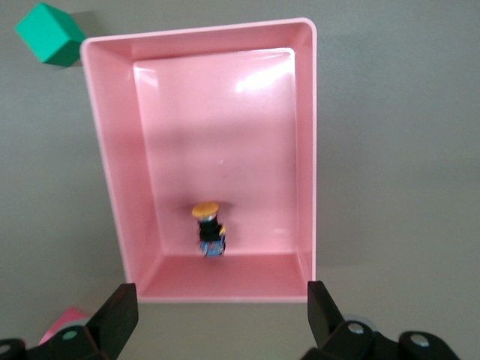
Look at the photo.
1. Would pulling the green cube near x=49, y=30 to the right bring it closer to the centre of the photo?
Yes
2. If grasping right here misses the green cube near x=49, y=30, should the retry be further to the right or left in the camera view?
Left
